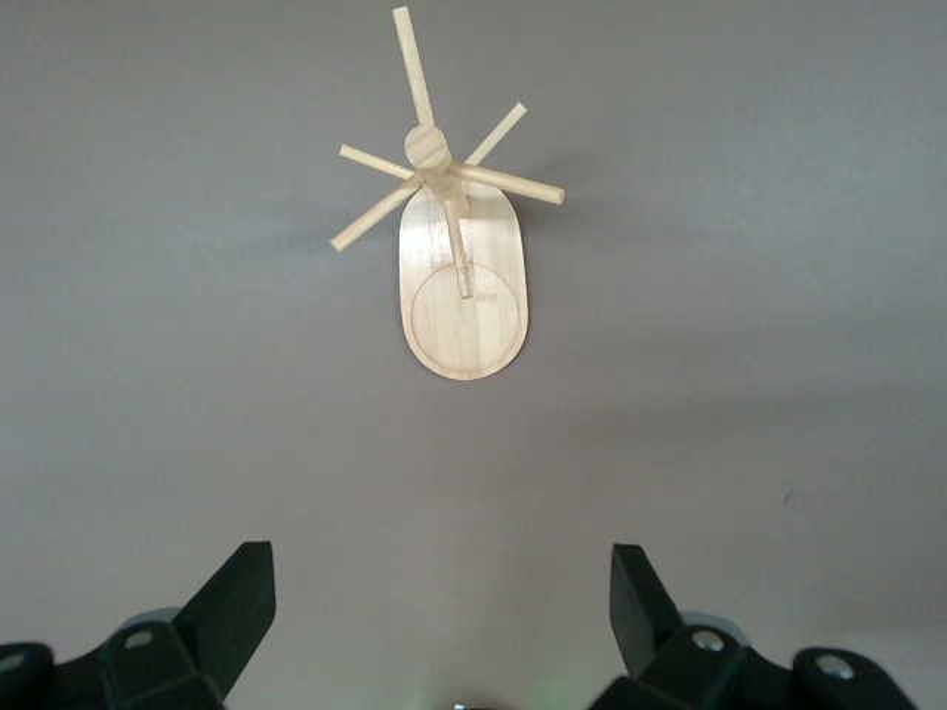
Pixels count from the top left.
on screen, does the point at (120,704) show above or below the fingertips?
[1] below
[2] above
1
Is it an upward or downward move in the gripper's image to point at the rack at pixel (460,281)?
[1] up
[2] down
1
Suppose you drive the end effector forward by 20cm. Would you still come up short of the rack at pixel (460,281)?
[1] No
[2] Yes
2
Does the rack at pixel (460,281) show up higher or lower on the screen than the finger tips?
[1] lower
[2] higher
2
